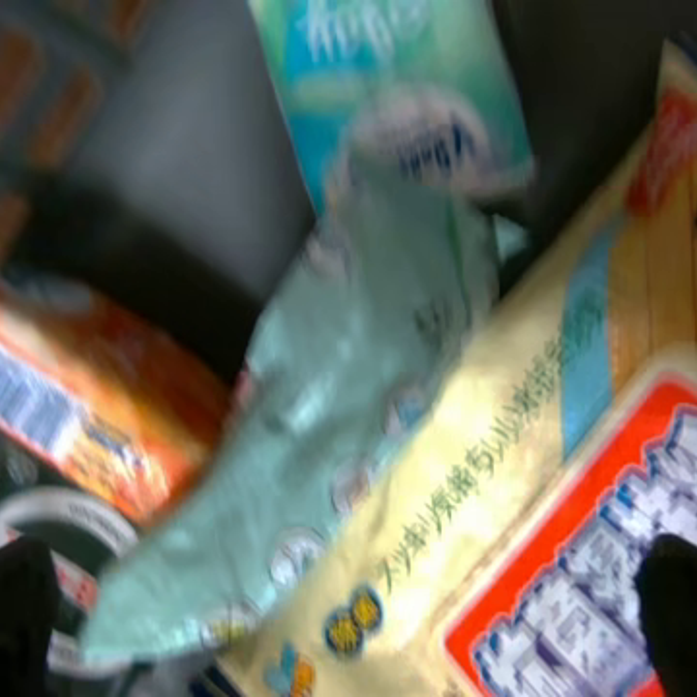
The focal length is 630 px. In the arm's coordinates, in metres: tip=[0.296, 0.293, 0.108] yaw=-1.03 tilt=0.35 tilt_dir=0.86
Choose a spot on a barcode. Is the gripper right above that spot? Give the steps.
Barcode: pixel (2, 386)
Where the gripper would land: (354, 499)
Error right in the image ≈ -0.075 m
Error up in the image ≈ 0.021 m
Image right, in the arm's axes = (cos(yaw), sin(yaw)) = (cos(-1.03), sin(-1.03)) = (0.515, -0.857)
Image up, in the arm's axes = (-sin(yaw), cos(yaw)) = (0.857, 0.515)
Move = error right * image right + error up * image up = -0.075 * (0.515, -0.857) + 0.021 * (0.857, 0.515) = (-0.021, 0.075) m
Target = tip + move = (0.296, 0.293) + (-0.021, 0.075) = (0.275, 0.368) m
Distance to move = sqrt((-0.021)^2 + 0.075^2) = 0.078 m
Lined up (within 0.02 m)? 0.078 >= 0.02, so no
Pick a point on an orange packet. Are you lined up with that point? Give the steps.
Orange packet: pixel (68, 370)
Where the gripper would land: (354, 499)
Error right in the image ≈ -0.061 m
Error up in the image ≈ 0.024 m
Image right, in the arm's axes = (cos(yaw), sin(yaw)) = (cos(-1.03), sin(-1.03)) = (0.515, -0.857)
Image up, in the arm's axes = (-sin(yaw), cos(yaw)) = (0.857, 0.515)
Move = error right * image right + error up * image up = -0.061 * (0.515, -0.857) + 0.024 * (0.857, 0.515) = (-0.011, 0.065) m
Target = tip + move = (0.296, 0.293) + (-0.011, 0.065) = (0.285, 0.358) m
Distance to move = sqrt((-0.011)^2 + 0.065^2) = 0.066 m
Lined up (within 0.02 m)? 0.066 >= 0.02, so no
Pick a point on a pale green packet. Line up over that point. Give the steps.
Pale green packet: pixel (386, 66)
Where the gripper would land: (354, 499)
Error right in the image ≈ 0.003 m
Error up in the image ≈ 0.093 m
Image right, in the arm's axes = (cos(yaw), sin(yaw)) = (cos(-1.03), sin(-1.03)) = (0.515, -0.857)
Image up, in the arm's axes = (-sin(yaw), cos(yaw)) = (0.857, 0.515)
Move = error right * image right + error up * image up = 0.003 * (0.515, -0.857) + 0.093 * (0.857, 0.515) = (0.081, 0.045) m
Target = tip + move = (0.296, 0.293) + (0.081, 0.045) = (0.377, 0.338) m
Distance to move = sqrt(0.081^2 + 0.045^2) = 0.093 m
Lined up before moving (within 0.02 m)? 0.093 >= 0.02, so no
